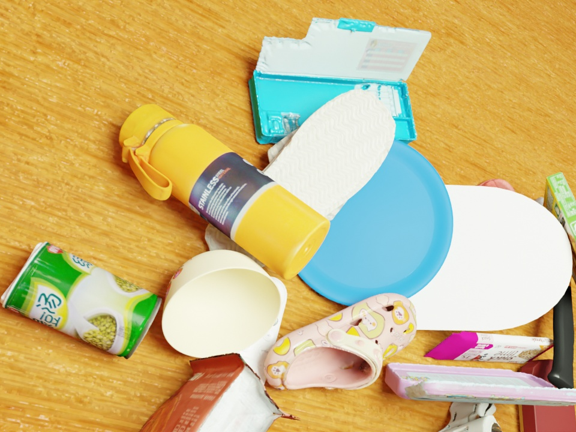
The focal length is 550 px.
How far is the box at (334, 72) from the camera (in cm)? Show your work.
Edge pixels: (250, 79), (407, 78)
Physical size across the view ≈ 20.7 cm
Size in the image = √((407 - 250)² + (79 - 78)²) = 157 px
Distance from the camera = focal length × physical size / size in the image = 550 × 20.7 / 157 = 72.5 cm
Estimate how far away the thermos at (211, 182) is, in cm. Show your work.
Edge pixels: (121, 127), (317, 249)
Physical size across the view ≈ 23.9 cm
Size in the image = √((317 - 121)² + (249 - 127)²) = 231 px
Distance from the camera = focal length × physical size / size in the image = 550 × 23.9 / 231 = 56.9 cm
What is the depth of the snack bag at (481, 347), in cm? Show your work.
Edge pixels: (425, 355), (552, 342)
Physical size across the view ≈ 17.6 cm
Size in the image = √((552 - 425)² + (355 - 342)²) = 128 px
Distance from the camera = focal length × physical size / size in the image = 550 × 17.6 / 128 = 75.6 cm
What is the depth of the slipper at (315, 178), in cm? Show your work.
Edge pixels: (367, 89), (211, 250)
Physical size across the view ≈ 26.7 cm
Size in the image = √((367 - 211)² + (250 - 89)²) = 224 px
Distance from the camera = focal length × physical size / size in the image = 550 × 26.7 / 224 = 65.6 cm
